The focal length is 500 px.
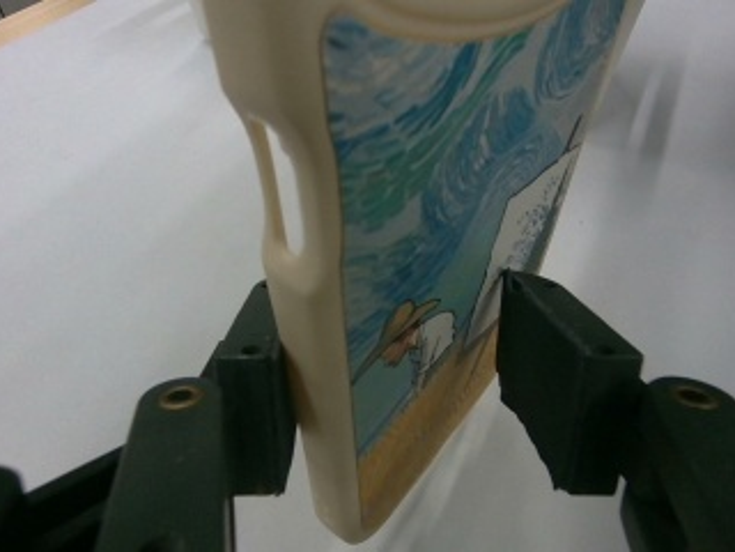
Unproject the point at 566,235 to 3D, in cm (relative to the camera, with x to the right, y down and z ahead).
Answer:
(8.9, -1.8, 22.3)

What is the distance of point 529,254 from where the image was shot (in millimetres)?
117

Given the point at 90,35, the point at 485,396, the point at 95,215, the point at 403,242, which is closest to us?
the point at 403,242

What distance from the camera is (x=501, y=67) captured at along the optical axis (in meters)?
0.06

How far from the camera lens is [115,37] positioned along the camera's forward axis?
36.0 cm

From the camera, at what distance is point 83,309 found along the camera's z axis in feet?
0.66

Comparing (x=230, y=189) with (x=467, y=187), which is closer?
(x=467, y=187)

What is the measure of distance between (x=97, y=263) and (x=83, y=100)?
14.7cm

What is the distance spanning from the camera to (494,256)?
0.09m

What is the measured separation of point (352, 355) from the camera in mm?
68

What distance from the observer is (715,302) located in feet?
0.65

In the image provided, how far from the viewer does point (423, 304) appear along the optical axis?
77 mm

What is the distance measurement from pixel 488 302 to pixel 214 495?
0.07m

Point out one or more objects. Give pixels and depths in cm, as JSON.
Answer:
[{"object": "case", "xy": [416, 231], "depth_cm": 6.5}]

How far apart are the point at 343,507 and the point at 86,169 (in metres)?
0.24

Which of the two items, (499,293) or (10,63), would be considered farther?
(10,63)

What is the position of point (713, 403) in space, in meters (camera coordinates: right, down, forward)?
(0.045, 0.017, 0.065)

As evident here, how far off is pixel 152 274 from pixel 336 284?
0.18 m
